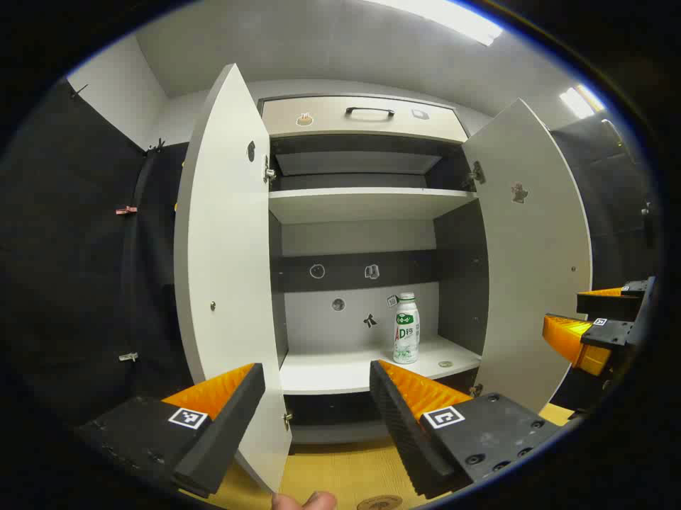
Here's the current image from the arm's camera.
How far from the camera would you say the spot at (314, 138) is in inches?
18.3 inches.
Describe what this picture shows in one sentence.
A wide-angle view shows a pale cabinet with shelves and a white and green bottle inside, with black and orange gripper parts in the foreground.
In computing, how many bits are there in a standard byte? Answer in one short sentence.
A standard byte has eight bits.
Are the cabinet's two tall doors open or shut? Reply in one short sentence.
Both of the cabinet's tall doors are open.
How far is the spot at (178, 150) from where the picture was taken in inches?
33.1 inches.
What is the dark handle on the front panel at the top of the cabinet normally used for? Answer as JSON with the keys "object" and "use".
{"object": "handle", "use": "pulling the panel or drawer open and pushing it closed"}
